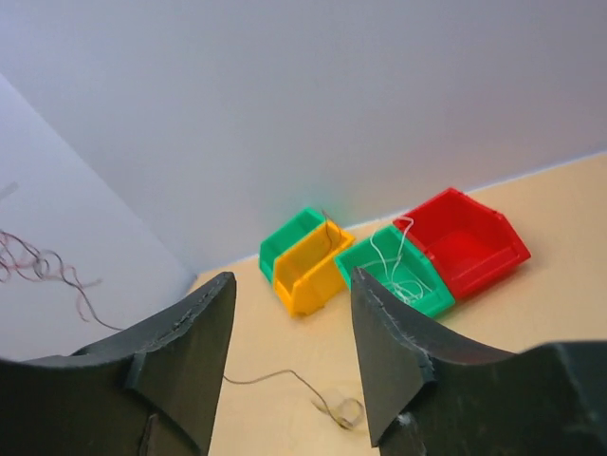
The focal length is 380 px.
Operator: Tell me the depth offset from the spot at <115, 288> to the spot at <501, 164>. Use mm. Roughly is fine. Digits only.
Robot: -254
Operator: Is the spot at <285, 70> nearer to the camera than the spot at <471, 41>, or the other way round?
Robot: spot at <471, 41>
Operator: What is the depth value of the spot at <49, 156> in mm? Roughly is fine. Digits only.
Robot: 899
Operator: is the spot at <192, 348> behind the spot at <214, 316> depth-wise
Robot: No
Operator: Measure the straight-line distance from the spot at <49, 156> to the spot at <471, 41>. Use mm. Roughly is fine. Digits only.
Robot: 945
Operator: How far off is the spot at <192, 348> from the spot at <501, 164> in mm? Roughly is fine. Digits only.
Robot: 734
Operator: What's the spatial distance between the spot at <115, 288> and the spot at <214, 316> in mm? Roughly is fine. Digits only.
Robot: 957
